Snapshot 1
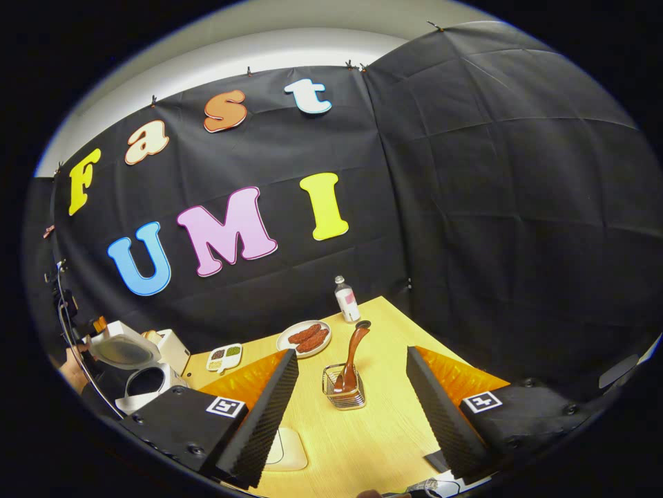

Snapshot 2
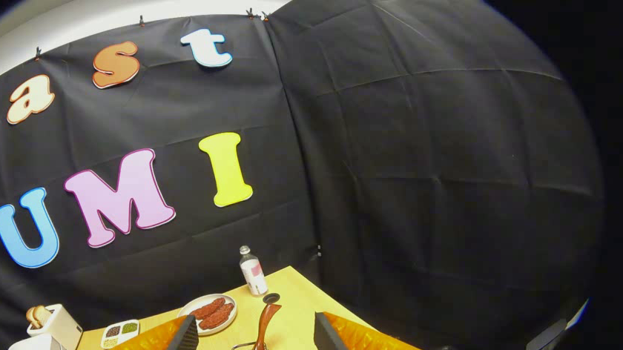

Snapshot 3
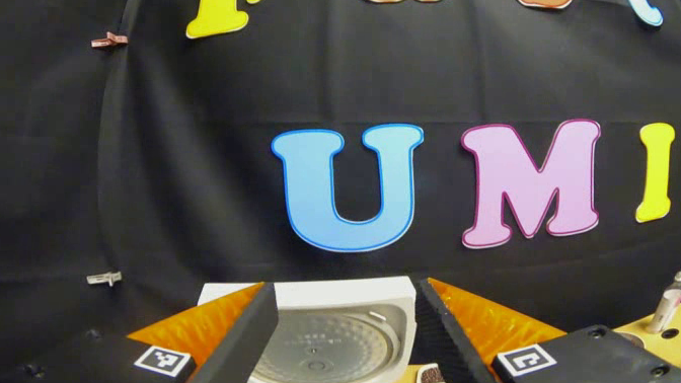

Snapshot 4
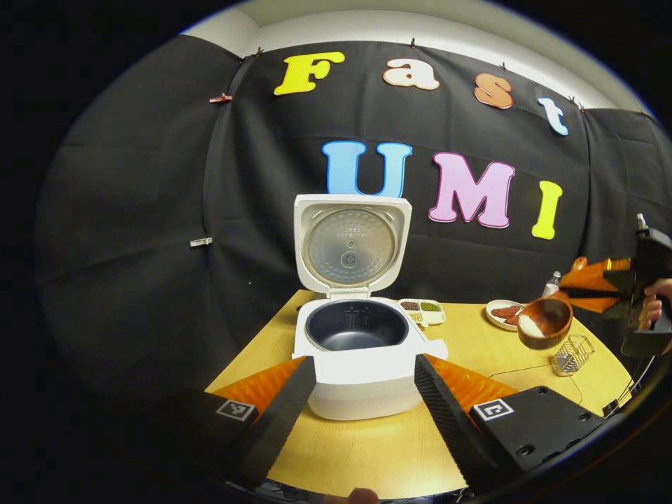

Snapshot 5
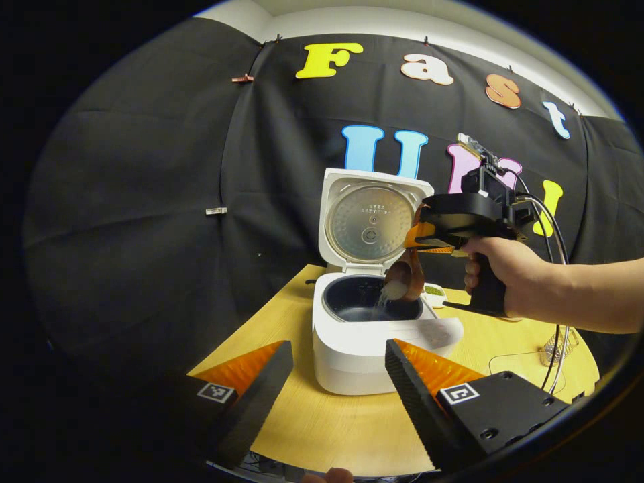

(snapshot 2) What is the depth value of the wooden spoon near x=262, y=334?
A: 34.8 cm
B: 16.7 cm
A
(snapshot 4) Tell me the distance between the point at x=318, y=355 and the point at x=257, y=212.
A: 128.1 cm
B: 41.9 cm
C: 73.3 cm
C
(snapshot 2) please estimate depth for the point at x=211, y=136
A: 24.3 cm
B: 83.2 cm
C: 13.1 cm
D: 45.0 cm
B
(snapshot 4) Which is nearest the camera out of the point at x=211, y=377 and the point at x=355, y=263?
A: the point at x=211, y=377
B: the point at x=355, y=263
B
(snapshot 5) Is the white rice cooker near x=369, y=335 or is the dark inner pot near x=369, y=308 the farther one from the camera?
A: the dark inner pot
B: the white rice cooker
A
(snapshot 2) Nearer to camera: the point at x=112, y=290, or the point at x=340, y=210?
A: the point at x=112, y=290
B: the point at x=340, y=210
A
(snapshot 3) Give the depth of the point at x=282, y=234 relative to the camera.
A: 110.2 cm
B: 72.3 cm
B
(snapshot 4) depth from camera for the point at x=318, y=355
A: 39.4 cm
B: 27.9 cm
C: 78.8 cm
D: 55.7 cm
B
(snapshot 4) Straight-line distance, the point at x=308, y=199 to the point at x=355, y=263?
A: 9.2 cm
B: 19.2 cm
B
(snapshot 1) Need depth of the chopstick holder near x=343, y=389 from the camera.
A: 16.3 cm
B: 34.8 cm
B
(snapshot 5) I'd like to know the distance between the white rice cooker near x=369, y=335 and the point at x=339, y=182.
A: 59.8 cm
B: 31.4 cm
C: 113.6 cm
B
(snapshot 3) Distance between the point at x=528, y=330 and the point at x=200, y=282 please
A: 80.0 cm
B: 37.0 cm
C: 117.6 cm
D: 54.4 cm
A
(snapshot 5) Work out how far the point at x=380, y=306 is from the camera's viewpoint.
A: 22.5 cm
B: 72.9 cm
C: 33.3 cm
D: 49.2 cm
D
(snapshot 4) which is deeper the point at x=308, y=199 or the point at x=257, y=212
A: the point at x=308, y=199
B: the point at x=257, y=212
B
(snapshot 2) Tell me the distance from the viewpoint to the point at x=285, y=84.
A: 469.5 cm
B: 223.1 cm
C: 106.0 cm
C
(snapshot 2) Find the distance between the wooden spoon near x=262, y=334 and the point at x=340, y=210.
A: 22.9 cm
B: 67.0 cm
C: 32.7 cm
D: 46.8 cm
B
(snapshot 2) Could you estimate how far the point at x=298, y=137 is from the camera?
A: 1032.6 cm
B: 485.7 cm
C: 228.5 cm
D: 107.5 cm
D
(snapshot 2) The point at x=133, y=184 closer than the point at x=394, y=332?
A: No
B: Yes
B
